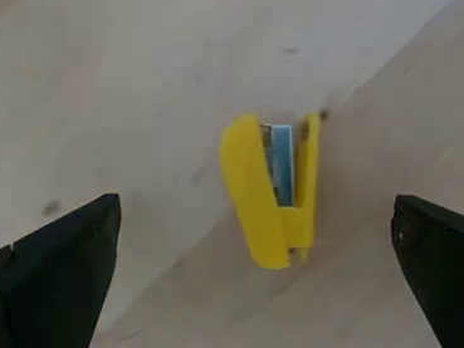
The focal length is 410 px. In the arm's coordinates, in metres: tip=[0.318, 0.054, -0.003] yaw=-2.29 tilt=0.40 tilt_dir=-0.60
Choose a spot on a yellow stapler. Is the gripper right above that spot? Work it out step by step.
Yellow stapler: pixel (265, 194)
Spot straight below the gripper: (253, 207)
Gap right in the image: about 0.003 m
Gap up in the image: about 0.004 m
Image right, in the arm's axes = (cos(yaw), sin(yaw)) = (cos(-2.29), sin(-2.29)) = (-0.659, -0.752)
Image up, in the arm's axes = (-sin(yaw), cos(yaw)) = (0.752, -0.659)
Move = gap right * image right + gap up * image up = 0.003 * (-0.659, -0.752) + 0.004 * (0.752, -0.659) = (0.001, -0.005) m
Target = tip + move = (0.318, 0.054) + (0.001, -0.005) = (0.319, 0.049) m
Distance to move = sqrt(0.001^2 + (-0.005)^2) = 0.005 m
Lined up (within 0.02 m)? 0.005 < 0.02, so yes
